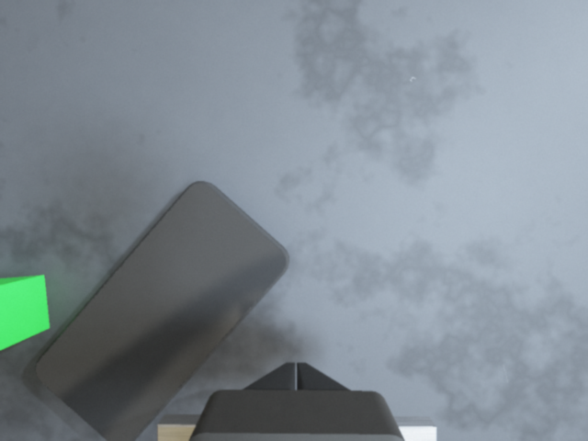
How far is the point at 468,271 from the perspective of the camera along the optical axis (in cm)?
16.9

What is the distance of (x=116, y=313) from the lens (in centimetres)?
16.5

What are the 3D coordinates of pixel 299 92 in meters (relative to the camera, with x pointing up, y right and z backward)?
(0.078, 0.004, -0.168)

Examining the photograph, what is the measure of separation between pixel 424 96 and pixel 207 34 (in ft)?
0.452

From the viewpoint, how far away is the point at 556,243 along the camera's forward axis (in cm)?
16.7

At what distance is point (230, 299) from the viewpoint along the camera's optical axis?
164mm

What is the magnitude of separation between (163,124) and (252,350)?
151 mm

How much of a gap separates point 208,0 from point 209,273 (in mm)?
165

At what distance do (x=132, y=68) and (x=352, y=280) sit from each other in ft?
0.617

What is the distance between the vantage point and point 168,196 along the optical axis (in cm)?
17.1

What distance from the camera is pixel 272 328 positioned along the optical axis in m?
0.172

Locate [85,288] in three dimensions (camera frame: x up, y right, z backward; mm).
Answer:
(-42, -131, -174)

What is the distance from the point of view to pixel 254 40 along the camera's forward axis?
0.168 meters

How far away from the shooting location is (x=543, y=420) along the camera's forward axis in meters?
0.170
